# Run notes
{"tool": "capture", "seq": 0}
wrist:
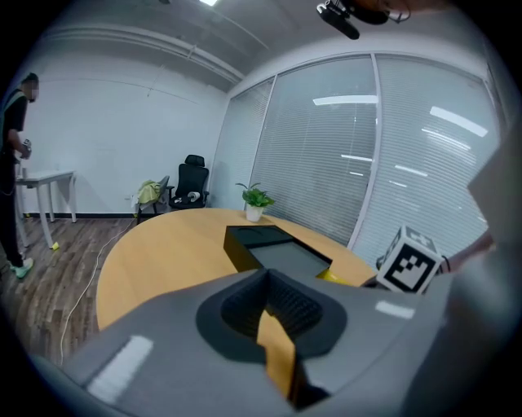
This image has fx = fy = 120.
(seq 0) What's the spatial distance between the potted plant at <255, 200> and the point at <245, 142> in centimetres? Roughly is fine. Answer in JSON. {"estimate_cm": 106}
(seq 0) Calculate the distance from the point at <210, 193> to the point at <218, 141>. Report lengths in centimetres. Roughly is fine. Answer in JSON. {"estimate_cm": 91}
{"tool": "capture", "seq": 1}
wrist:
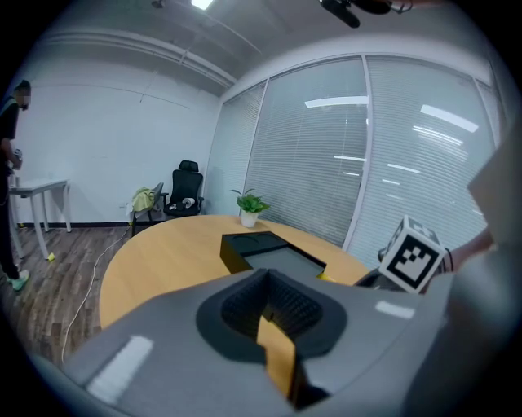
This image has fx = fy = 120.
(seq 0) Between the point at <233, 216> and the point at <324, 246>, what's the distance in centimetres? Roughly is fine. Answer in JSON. {"estimate_cm": 53}
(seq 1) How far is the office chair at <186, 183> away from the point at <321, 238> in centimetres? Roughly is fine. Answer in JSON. {"estimate_cm": 210}
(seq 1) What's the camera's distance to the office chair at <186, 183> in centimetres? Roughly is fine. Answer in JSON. {"estimate_cm": 187}
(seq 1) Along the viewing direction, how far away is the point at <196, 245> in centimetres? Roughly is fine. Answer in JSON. {"estimate_cm": 40}
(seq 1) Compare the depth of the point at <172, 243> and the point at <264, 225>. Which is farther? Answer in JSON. {"estimate": "point at <264, 225>"}
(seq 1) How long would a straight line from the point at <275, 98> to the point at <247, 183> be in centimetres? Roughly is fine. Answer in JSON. {"estimate_cm": 101}
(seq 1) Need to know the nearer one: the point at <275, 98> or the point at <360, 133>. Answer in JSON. {"estimate": "point at <360, 133>"}
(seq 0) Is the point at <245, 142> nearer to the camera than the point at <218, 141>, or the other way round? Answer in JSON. {"estimate": "point at <245, 142>"}
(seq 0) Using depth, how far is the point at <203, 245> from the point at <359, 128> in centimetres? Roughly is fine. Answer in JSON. {"estimate_cm": 112}
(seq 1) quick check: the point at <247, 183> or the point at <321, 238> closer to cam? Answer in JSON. {"estimate": "point at <321, 238>"}
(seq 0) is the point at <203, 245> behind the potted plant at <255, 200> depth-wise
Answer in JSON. {"estimate": false}
